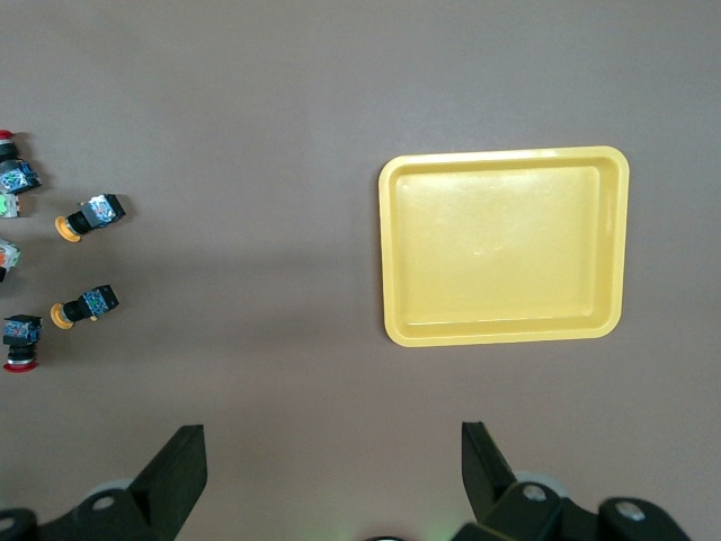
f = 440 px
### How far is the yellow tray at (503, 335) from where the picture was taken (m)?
I'd say 0.616 m.

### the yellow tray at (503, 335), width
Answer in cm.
roughly 33.6 cm

